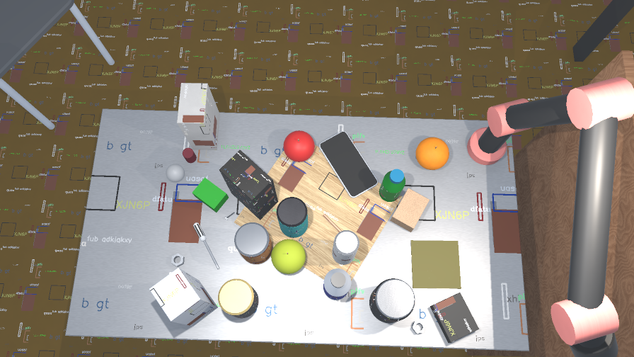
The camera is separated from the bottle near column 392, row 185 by 1.194 metres.
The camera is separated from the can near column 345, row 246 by 1.122 metres.
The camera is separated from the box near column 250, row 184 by 1.118 metres.
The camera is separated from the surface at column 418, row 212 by 1.242 metres.
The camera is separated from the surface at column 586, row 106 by 0.824 metres.
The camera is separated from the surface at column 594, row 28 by 2.267 metres.
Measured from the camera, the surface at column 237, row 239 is 1.150 metres away.
